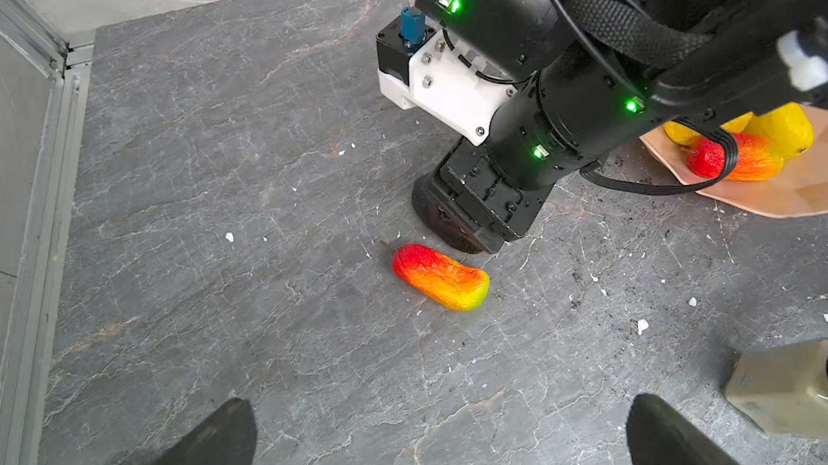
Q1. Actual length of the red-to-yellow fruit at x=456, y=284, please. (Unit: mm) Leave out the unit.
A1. 81

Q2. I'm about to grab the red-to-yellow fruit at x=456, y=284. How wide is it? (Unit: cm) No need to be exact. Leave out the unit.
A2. 3

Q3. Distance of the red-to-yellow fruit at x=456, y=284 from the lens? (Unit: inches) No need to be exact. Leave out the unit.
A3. 12

